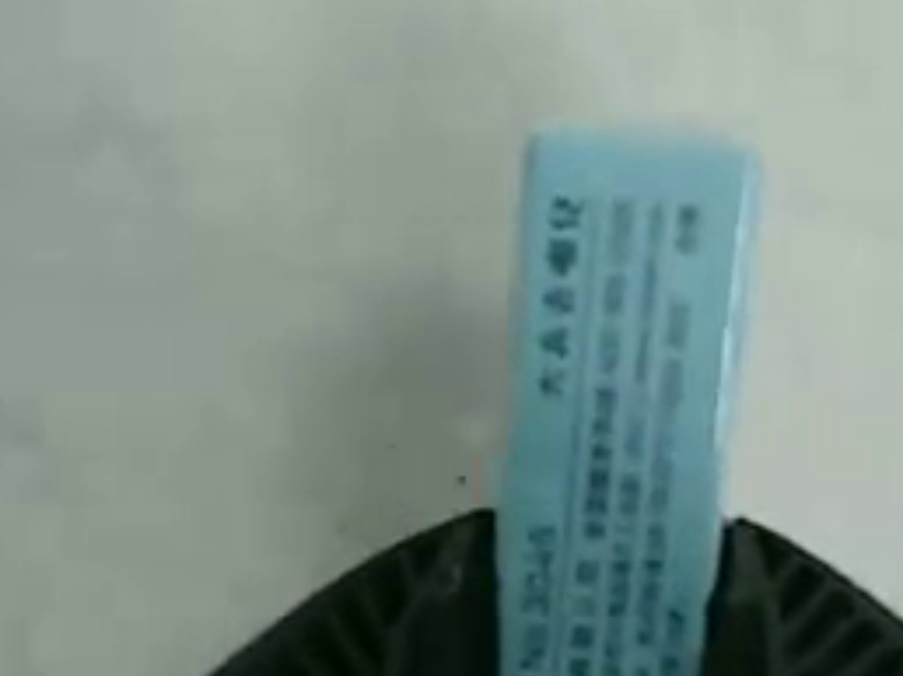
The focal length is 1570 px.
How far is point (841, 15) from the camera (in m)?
0.140
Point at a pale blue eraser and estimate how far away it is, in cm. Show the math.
Pixel: (624, 320)
Edge pixels: (503, 522), (719, 543)
Span in the image = √((719 − 503)² + (543 − 522)²) = 217 px
Real span ≈ 1.7 cm
Distance from the camera = focal length × real span / span in the image = 1570 × 1.7 / 217 = 12.3 cm
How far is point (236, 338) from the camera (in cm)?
14.1
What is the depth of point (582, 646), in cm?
12.4
